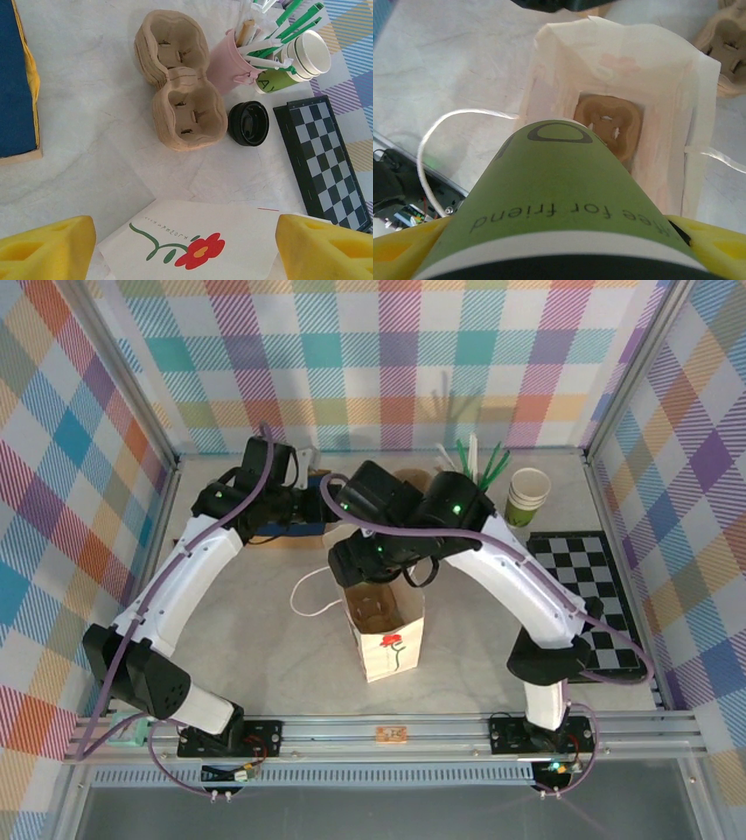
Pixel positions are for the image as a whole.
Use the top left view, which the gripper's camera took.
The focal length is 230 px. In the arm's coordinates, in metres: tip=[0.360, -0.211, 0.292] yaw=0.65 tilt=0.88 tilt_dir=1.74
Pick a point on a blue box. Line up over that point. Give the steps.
Blue box: pixel (15, 82)
Where the gripper would land: (89, 216)
Error right in the picture ≈ -0.109 m
Error up in the picture ≈ 0.161 m
Picture right, in the arm's axes = (cos(yaw), sin(yaw)) = (cos(0.65), sin(0.65)) = (0.796, 0.605)
Picture up, in the arm's axes = (-sin(yaw), cos(yaw)) = (-0.605, 0.796)
Move = error right × picture right + error up × picture up = -0.109 × (0.796, 0.605) + 0.161 × (-0.605, 0.796) = (-0.184, 0.062) m
Target = tip + move = (0.360, -0.211) + (-0.184, 0.062) = (0.176, -0.149) m
Length of the move = √((-0.184)² + 0.062²) = 0.194 m
Already lined up (within 0.02 m)? 0.194 ≥ 0.02, so no
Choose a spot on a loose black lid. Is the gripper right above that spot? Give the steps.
Loose black lid: pixel (249, 122)
Where the gripper would land: (89, 216)
Error right in the picture ≈ 0.286 m
Error up in the picture ≈ 0.181 m
Picture right, in the arm's axes = (cos(yaw), sin(yaw)) = (cos(0.65), sin(0.65)) = (0.796, 0.605)
Picture up, in the arm's axes = (-sin(yaw), cos(yaw)) = (-0.605, 0.796)
Move = error right × picture right + error up × picture up = 0.286 × (0.796, 0.605) + 0.181 × (-0.605, 0.796) = (0.118, 0.317) m
Target = tip + move = (0.360, -0.211) + (0.118, 0.317) = (0.478, 0.106) m
Length of the move = √(0.118² + 0.317²) = 0.338 m
Lined up (within 0.02 m)? 0.338 ≥ 0.02, so no
